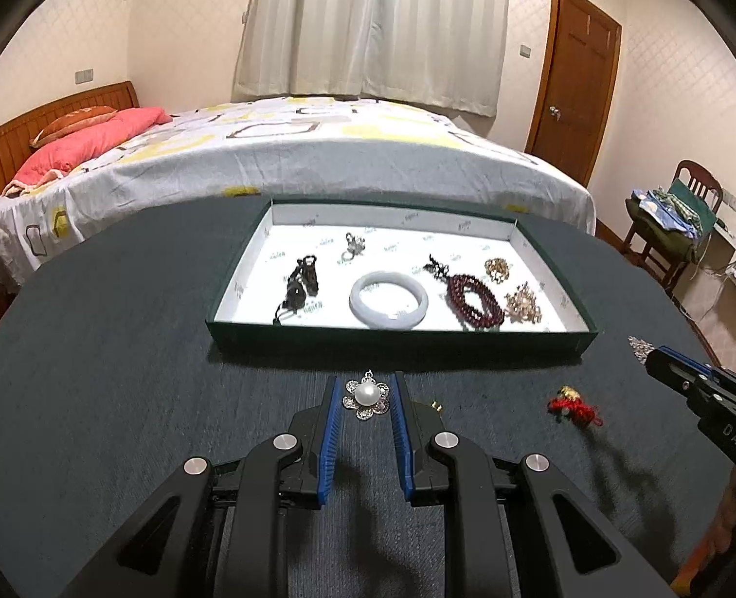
Comparing the spot at pixel (399, 133) with the spot at pixel (336, 558), the nearer to the camera is the spot at pixel (336, 558).
In camera coordinates, the spot at pixel (434, 485) has a depth of 6.3 cm.
A string stretched from the spot at pixel (449, 178) to the spot at pixel (163, 426) would measure 57.9 cm.
The range from the camera to the spot at pixel (163, 426) is 15.4 cm.
